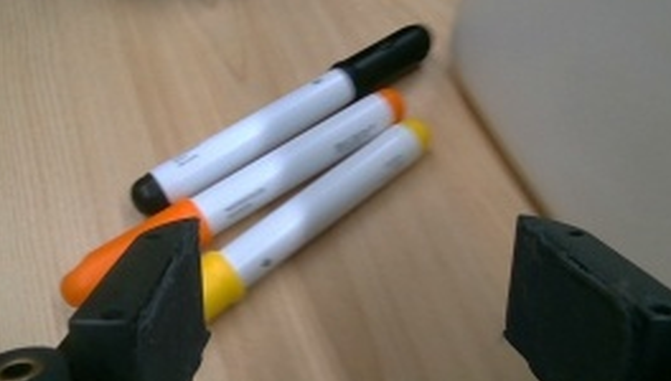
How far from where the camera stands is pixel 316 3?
0.259 m

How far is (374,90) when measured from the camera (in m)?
0.218

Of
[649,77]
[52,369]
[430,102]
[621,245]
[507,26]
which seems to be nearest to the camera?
[52,369]

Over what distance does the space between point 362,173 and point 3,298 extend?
0.399 ft

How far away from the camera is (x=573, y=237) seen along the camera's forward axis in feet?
0.297

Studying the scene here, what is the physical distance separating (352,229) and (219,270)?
0.050 meters

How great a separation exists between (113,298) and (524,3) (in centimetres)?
15.1

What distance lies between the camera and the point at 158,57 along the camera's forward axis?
0.760 ft

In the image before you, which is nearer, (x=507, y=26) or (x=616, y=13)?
(x=616, y=13)

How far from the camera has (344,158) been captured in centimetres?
19.9

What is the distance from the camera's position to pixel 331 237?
18.8cm

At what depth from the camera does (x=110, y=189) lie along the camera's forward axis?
193 mm

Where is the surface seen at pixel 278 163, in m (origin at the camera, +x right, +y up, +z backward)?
(-0.019, 0.009, -0.186)

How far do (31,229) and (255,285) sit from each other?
3.10 inches

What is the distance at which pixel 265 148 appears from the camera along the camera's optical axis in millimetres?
193

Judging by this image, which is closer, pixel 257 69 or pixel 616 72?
pixel 616 72

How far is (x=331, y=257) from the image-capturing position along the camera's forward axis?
0.605 feet

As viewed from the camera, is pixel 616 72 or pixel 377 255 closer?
pixel 616 72

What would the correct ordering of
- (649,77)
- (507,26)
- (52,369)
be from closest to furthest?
(52,369) < (649,77) < (507,26)

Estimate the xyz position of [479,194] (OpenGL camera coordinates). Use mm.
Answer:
(52, -2, -204)

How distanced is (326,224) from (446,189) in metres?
0.050

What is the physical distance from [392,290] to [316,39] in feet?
0.399

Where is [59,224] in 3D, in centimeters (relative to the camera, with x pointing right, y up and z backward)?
(-9.4, -1.2, -18.3)
